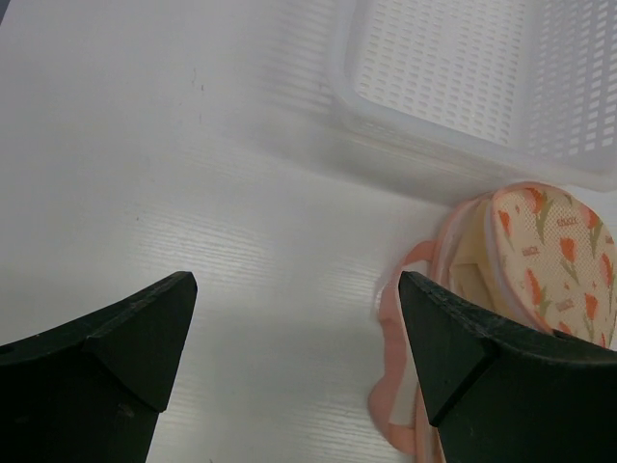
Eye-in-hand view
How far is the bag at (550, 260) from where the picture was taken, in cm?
About 33.5 centimeters
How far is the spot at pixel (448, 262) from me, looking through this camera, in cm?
About 34.8 centimeters
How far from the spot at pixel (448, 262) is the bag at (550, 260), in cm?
About 8.9 centimeters
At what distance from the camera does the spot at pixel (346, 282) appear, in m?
About 0.340 meters
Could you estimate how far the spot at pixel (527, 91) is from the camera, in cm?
About 40.0 centimeters
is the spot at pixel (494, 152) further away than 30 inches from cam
No
